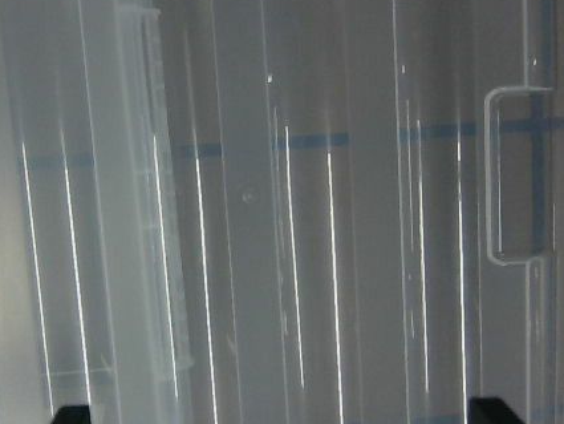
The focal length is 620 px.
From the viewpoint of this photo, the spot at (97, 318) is 464mm away.
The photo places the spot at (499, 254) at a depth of 508mm.
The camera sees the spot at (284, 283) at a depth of 489mm.
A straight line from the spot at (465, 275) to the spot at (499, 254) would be 32mm long.
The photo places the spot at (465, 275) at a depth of 507mm.
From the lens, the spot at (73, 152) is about 445mm away.
